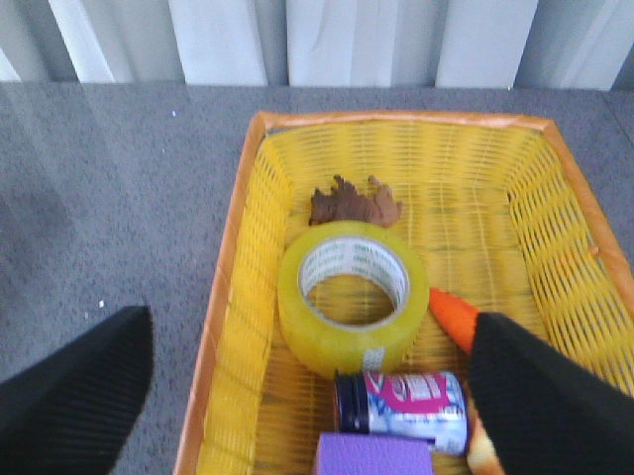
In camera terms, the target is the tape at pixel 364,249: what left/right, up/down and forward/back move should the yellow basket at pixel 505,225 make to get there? left: 13.5 centimetres; down: 2.0 centimetres; back: 5.9 centimetres
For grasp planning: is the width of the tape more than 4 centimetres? yep
